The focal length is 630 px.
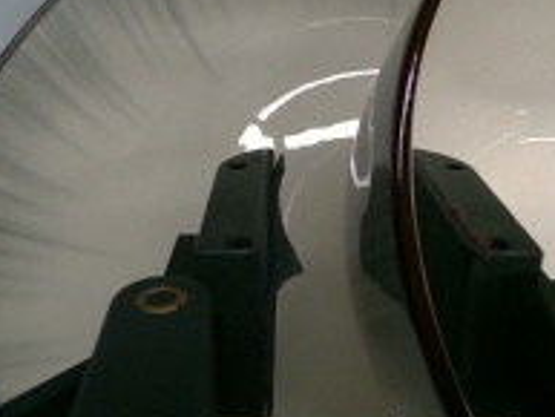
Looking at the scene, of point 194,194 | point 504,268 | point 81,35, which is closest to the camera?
point 504,268

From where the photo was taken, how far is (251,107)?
141mm

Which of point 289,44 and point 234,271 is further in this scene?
point 289,44

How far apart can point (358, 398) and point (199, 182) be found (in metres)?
0.06

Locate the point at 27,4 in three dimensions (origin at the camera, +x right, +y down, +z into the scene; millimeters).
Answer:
(-58, -47, 142)

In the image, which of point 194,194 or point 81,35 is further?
point 194,194

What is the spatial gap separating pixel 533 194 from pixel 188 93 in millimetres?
81

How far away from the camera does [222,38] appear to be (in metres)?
0.14

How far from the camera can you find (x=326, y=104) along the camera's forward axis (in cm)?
14.6

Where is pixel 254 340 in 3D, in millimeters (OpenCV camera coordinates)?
(-3, 16, 77)

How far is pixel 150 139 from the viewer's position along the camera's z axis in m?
0.13

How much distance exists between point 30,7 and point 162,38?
0.123ft

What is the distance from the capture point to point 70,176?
12.4 centimetres

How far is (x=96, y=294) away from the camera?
12.9cm

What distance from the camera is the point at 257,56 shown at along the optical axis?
0.461 feet

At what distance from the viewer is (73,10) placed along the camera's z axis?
0.371ft

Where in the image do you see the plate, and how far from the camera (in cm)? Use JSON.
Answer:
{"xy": [104, 130], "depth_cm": 12.7}
